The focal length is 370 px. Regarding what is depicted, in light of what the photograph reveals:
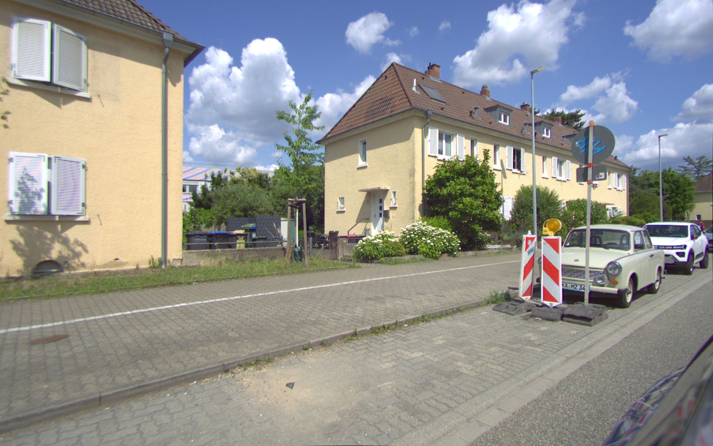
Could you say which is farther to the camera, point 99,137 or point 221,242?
point 221,242

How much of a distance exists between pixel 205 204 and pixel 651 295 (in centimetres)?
4029

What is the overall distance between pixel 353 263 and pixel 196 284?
5852 millimetres

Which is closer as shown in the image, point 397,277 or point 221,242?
point 397,277

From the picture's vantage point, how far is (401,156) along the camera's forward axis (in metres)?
17.5

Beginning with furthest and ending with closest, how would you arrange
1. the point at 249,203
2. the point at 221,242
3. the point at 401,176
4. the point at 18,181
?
the point at 249,203, the point at 401,176, the point at 221,242, the point at 18,181

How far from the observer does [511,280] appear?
8.63 meters

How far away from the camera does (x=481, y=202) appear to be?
1513 centimetres

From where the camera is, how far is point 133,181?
9.73m

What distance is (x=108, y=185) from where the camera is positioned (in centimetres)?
937

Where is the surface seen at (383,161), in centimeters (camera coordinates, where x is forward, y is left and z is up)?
(1861, -159, 280)

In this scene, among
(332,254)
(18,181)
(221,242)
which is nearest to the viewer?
(18,181)

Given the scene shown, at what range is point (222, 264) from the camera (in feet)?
35.4

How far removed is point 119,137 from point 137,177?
1055mm

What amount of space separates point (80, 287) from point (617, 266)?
974 centimetres

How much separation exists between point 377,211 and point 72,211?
43.2 ft

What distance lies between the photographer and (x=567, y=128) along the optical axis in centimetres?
3272

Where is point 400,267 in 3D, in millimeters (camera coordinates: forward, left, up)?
(11015, -1444, -1383)

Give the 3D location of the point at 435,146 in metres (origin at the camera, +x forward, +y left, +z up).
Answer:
(17.56, -3.98, 3.31)

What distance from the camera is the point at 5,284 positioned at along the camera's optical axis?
705cm

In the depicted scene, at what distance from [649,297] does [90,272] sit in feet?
40.2

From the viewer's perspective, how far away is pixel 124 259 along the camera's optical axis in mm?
9554
